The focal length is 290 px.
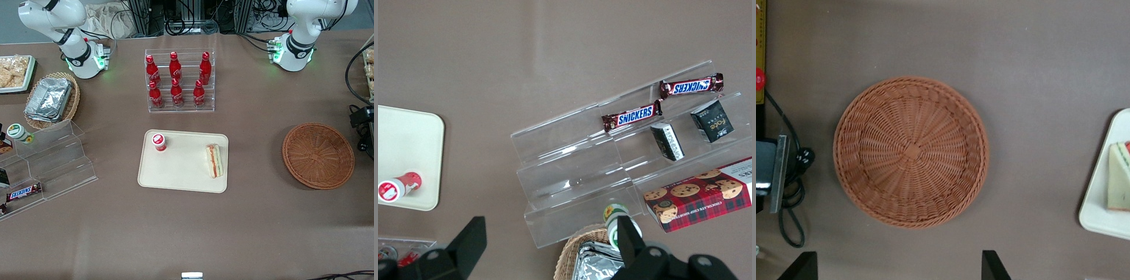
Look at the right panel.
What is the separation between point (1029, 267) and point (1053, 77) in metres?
0.410

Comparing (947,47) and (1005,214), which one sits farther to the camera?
(1005,214)

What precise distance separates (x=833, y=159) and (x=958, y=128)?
24.6 centimetres

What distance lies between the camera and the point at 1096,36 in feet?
1.784

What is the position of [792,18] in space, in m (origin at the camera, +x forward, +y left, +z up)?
(0.546, 0.289, 0.236)

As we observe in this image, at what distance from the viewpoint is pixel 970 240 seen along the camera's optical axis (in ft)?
2.030

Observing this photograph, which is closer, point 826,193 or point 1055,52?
point 1055,52

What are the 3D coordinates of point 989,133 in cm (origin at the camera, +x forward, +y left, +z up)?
(57.8, -9.3, 1.3)

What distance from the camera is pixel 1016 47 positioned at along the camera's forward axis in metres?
0.549

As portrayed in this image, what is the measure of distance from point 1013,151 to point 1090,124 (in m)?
0.161

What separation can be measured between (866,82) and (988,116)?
0.252 metres

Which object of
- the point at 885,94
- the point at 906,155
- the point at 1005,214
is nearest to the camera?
the point at 885,94

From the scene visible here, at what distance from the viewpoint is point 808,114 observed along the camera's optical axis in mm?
577

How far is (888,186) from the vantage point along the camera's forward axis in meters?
0.583

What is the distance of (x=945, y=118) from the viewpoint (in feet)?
1.822

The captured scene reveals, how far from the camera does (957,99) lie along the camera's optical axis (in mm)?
511

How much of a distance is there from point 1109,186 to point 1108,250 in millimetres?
150

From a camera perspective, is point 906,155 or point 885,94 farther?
point 906,155

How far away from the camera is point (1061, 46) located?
0.548m

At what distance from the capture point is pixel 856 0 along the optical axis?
53.9 cm

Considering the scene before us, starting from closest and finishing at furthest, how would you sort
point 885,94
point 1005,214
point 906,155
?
point 885,94 → point 906,155 → point 1005,214

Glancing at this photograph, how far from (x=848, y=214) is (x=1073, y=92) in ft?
1.726

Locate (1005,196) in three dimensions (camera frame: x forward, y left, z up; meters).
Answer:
(0.601, -0.132, -0.119)
